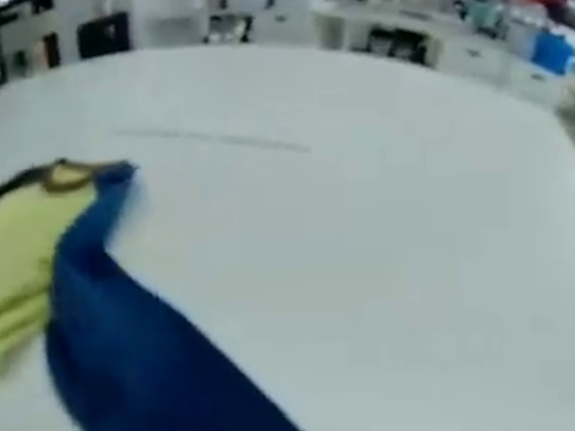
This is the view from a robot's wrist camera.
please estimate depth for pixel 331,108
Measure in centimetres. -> 53.6 centimetres
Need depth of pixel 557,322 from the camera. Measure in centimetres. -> 22.2 centimetres
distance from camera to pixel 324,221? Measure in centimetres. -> 31.1 centimetres
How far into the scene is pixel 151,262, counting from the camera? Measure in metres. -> 0.276 metres
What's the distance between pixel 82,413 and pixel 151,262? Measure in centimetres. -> 13.1 centimetres
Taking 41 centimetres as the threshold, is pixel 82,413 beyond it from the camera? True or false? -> false
